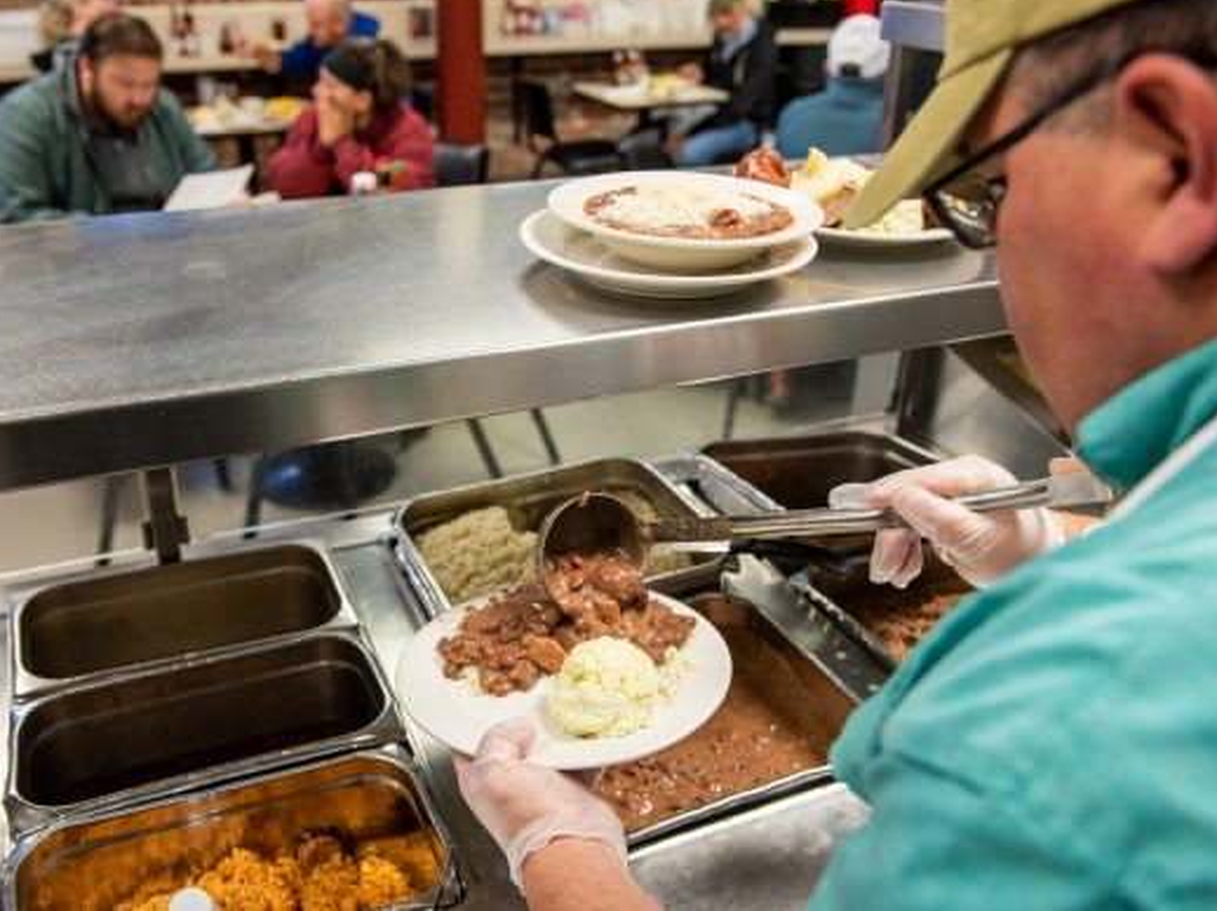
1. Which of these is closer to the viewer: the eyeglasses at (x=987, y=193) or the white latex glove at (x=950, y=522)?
the eyeglasses
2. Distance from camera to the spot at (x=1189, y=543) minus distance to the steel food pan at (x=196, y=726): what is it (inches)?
approx. -20.1 inches
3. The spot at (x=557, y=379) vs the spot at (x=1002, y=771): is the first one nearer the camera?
no
